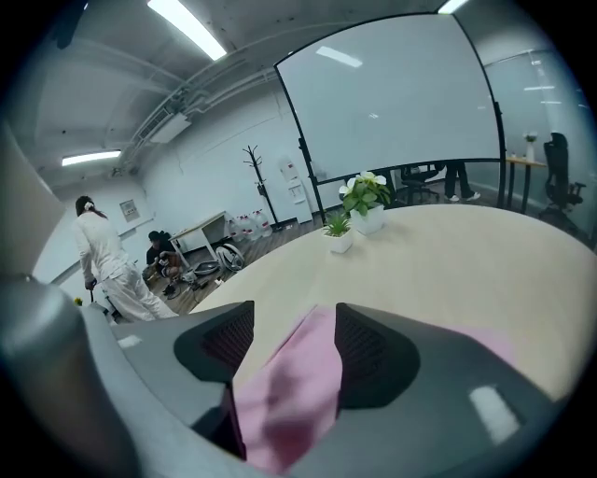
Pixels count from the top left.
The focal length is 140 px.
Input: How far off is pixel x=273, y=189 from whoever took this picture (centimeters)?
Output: 266.5 centimeters
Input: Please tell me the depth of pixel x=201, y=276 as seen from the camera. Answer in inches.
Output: 79.7 inches
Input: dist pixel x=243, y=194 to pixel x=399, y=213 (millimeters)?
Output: 2868 millimeters
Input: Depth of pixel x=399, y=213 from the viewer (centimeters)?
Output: 37.9 centimeters
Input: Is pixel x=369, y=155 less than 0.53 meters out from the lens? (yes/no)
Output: No
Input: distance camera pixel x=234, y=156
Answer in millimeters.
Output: 2491 millimeters
